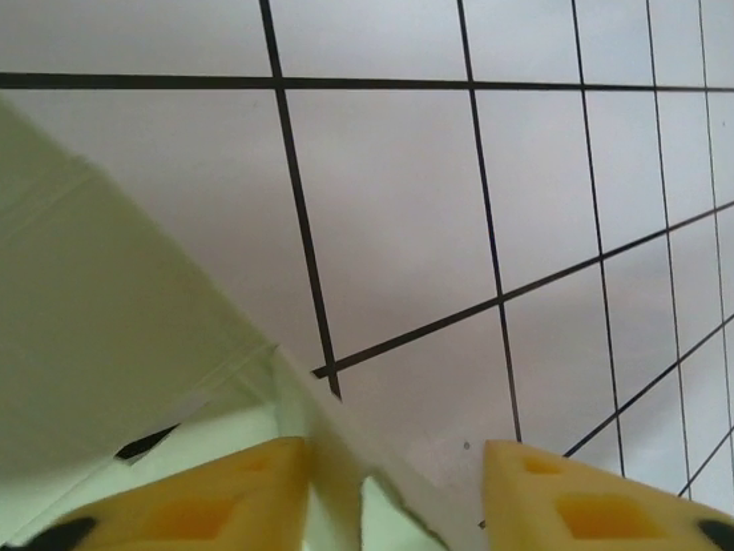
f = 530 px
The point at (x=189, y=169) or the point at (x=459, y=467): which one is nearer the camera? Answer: The point at (x=189, y=169)
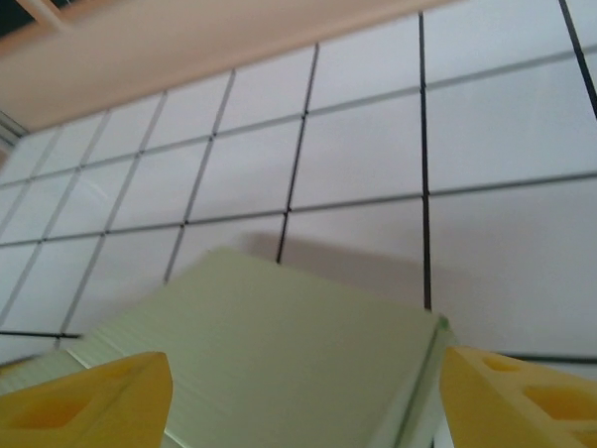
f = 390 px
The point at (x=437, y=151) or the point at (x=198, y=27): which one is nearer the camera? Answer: The point at (x=437, y=151)
